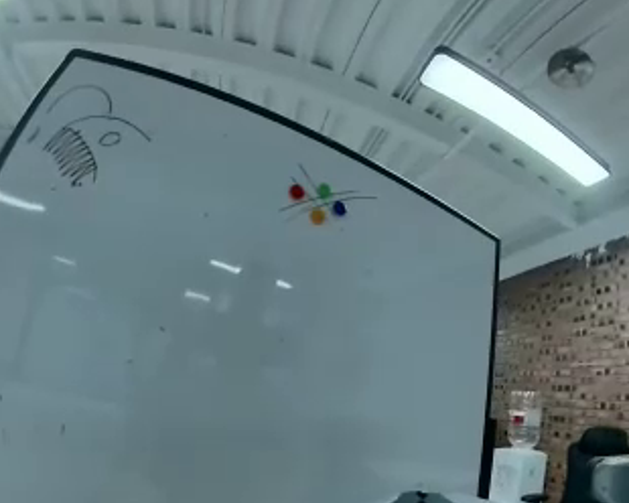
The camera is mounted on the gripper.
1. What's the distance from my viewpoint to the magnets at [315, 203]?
It's about 672 mm away.
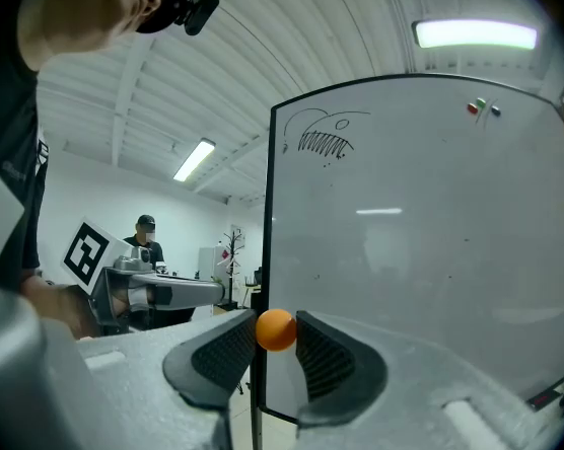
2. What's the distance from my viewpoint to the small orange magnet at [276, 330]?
It's about 91 mm away.
